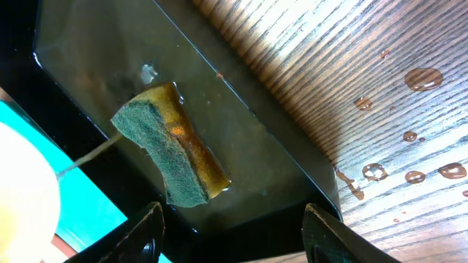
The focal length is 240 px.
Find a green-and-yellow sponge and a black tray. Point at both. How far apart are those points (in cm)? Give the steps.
Green-and-yellow sponge: at (172, 147), depth ≈ 16.9 cm
Black tray: at (285, 172), depth ≈ 16.9 cm
Difference across the image ≈ 8.2 cm
Depth difference = 16.9 − 16.9 = 0.0 cm
Straight-line distance = √(difference across the image² + depth difference²) = √(8.2² + 0.0²) = 8.2 cm
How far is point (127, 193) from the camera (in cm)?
23.8
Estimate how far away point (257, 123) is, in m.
0.160
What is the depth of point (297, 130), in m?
0.144
